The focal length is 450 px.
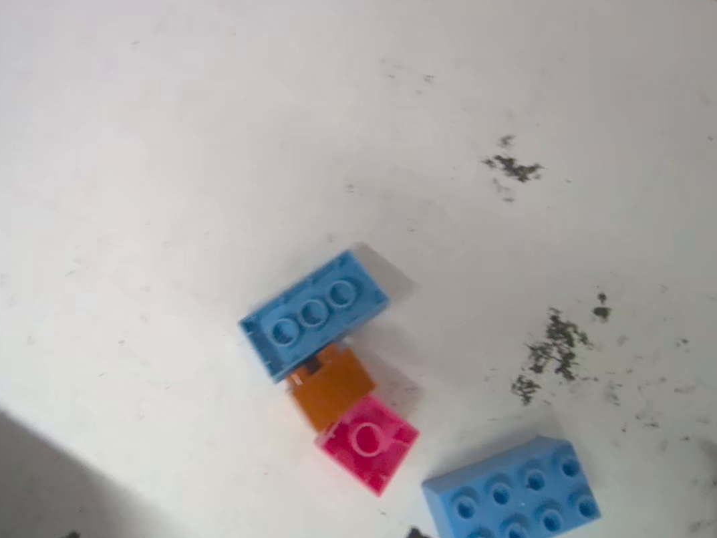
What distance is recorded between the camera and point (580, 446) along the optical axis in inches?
9.56

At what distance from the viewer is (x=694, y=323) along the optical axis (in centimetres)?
27.2

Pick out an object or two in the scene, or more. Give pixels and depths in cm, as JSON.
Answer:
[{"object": "blue brick", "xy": [315, 314], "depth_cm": 21.6}]

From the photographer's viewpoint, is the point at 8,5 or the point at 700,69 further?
the point at 700,69

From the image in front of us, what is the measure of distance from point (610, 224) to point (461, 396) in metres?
0.117

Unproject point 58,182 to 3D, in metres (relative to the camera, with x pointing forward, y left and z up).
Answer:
(0.208, 0.155, 0.043)

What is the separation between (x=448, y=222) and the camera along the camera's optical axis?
254mm

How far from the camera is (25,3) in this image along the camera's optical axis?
224 millimetres

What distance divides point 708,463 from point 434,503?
13.6cm

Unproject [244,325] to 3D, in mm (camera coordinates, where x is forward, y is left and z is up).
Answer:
(205, 54, -25)

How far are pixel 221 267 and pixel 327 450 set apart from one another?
0.096m

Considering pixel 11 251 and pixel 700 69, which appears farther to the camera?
pixel 700 69

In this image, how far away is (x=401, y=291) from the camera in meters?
0.239

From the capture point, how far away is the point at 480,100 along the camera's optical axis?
0.274 meters

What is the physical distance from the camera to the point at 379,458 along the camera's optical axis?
7.88 inches

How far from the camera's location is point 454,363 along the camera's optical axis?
23.7 centimetres

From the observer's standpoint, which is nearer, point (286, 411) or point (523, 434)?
point (286, 411)

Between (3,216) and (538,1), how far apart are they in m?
0.314
